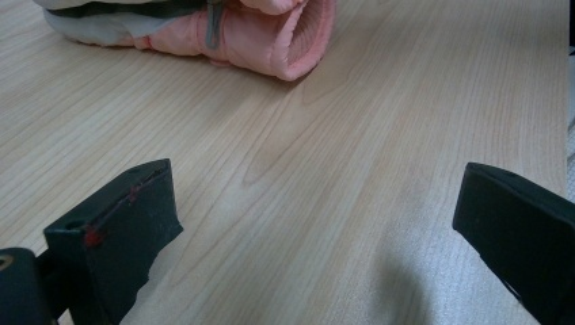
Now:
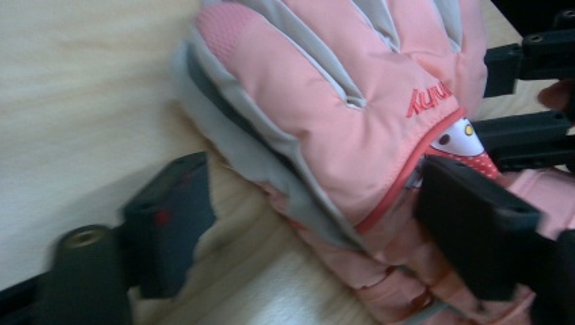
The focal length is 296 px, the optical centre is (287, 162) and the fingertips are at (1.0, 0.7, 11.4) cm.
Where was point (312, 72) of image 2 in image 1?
out of view
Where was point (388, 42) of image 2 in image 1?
out of view
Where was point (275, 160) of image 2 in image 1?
[131, 12]
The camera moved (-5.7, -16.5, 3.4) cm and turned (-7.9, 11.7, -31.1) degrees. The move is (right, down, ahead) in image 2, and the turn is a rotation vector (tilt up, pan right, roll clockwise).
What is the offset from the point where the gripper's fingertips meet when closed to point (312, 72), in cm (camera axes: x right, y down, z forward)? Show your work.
Match in image 1: out of view, so can't triangulate
Depth ≈ 11.1 cm
Right of the camera = (x - centre x) · depth / focal length = (312 - 287) · 11.1 / 296 = 0.9 cm
Down from the camera = (y - centre y) · depth / focal length = (72 - 162) · 11.1 / 296 = -3.4 cm
Offset = (right, down, depth) - fingertips = (0.9, -3.4, 11.1) - (1.0, 0.7, 11.4) = (-0.1, -4.1, -0.3) cm
Is that point where the fingertips would close? no
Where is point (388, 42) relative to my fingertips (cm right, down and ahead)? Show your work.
Match in image 1: out of view, so can't triangulate
Depth ≈ 12.8 cm
Right of the camera = (x - centre x) · depth / focal length = (388 - 287) · 12.8 / 296 = 4.4 cm
Down from the camera = (y - centre y) · depth / focal length = (42 - 162) · 12.8 / 296 = -5.2 cm
Offset = (right, down, depth) - fingertips = (4.4, -5.2, 12.8) - (1.0, 0.7, 11.4) = (3.4, -5.9, 1.4) cm
Is that point where the fingertips would close? no
